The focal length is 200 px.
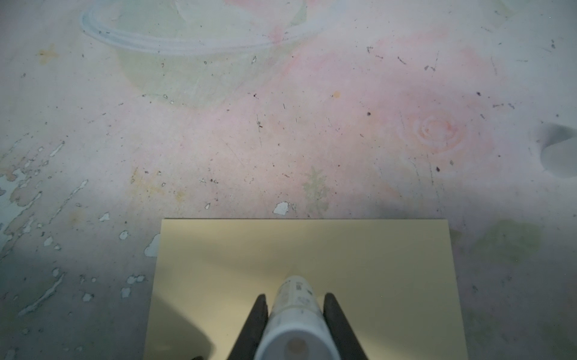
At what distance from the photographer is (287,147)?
172 millimetres

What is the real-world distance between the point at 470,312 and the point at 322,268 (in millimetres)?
104

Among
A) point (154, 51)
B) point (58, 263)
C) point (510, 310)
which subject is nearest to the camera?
point (510, 310)

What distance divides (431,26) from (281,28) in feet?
0.465

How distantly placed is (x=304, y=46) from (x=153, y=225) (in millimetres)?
201

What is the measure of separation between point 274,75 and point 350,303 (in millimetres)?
188

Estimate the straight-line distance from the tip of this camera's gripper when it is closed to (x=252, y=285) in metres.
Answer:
0.063

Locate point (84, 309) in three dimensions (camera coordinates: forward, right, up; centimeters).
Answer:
(15.3, -15.8, -8.5)

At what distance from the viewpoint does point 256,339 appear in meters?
0.066

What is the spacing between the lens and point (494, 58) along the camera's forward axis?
0.594 ft

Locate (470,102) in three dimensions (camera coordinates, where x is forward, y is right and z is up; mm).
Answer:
(173, 151, 69)

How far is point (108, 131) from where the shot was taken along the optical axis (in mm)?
185

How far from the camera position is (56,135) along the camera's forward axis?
187 mm

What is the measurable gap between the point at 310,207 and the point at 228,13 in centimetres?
20.5

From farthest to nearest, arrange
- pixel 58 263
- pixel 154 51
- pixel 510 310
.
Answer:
pixel 154 51 → pixel 58 263 → pixel 510 310

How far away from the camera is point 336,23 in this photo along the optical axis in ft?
0.649

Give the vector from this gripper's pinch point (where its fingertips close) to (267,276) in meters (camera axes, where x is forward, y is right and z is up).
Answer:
(0.054, -0.018, -0.010)

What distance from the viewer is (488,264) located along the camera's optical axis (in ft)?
0.477

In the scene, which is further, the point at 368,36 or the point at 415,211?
the point at 368,36

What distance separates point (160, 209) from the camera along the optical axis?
6.55 inches

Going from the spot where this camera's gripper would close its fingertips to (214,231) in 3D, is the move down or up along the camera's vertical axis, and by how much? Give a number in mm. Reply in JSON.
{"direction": "up", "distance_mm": 19}

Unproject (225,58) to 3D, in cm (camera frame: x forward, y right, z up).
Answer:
(19.6, -6.6, 11.8)

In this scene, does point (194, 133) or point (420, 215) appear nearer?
point (420, 215)

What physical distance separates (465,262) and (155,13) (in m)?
0.354

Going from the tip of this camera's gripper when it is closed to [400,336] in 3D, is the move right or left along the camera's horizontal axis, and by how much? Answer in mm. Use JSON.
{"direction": "right", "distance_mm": 73}

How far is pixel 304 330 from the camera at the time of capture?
0.065 m

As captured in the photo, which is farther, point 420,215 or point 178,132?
point 178,132
